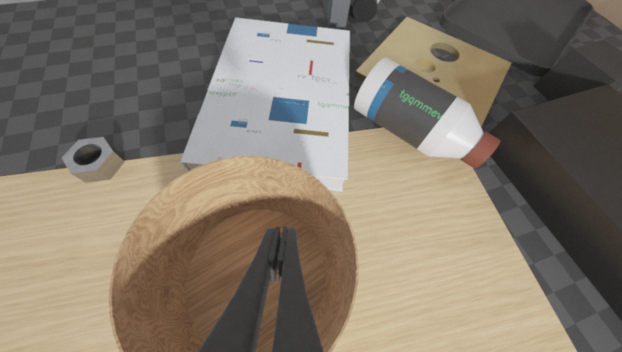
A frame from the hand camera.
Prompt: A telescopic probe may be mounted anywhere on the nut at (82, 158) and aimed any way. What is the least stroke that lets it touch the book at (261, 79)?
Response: 2.3 inches.

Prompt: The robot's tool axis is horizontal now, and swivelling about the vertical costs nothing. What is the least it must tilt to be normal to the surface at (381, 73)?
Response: 69 degrees.

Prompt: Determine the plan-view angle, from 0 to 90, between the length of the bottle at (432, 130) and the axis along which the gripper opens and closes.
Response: 41 degrees.

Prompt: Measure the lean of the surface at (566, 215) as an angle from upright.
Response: 0 degrees.

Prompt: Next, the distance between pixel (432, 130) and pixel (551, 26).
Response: 13.5 inches.

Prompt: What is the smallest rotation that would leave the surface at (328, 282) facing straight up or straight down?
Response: 74 degrees.

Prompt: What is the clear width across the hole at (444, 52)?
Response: 1.4 inches.

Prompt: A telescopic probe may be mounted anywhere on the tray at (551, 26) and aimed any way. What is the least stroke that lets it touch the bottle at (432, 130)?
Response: 6.4 inches.

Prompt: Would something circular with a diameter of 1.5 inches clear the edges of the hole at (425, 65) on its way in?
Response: No.

